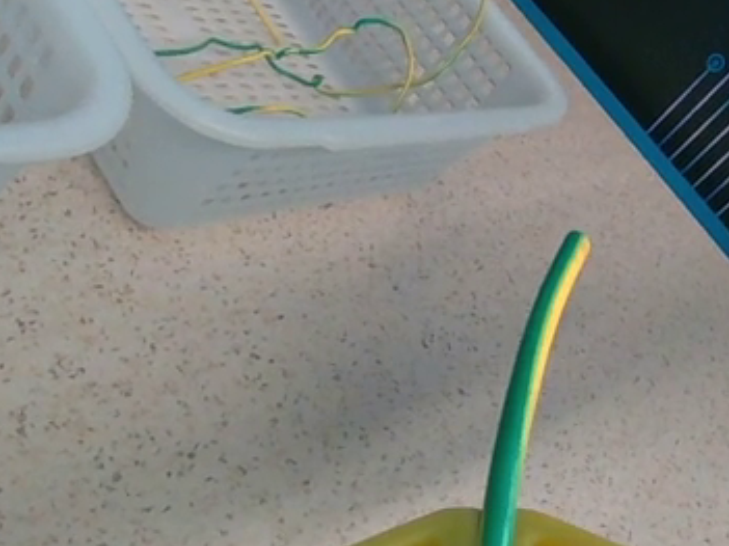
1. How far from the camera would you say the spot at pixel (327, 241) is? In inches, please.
17.2in
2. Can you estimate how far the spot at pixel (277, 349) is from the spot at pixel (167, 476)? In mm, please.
82mm
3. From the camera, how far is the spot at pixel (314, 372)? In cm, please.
37.9cm
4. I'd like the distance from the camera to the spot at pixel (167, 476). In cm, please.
31.4cm
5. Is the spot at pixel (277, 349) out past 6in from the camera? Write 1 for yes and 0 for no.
1
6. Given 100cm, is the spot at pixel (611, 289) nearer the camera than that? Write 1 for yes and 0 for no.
1
